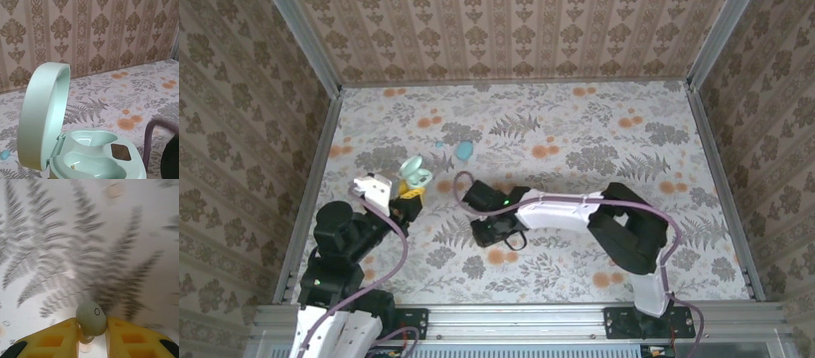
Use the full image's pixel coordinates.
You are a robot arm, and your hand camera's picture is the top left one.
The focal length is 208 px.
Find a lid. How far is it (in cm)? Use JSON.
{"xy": [41, 116], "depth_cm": 6.4}
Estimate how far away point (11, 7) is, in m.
0.528
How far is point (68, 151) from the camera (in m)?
0.090
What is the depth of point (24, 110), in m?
0.065
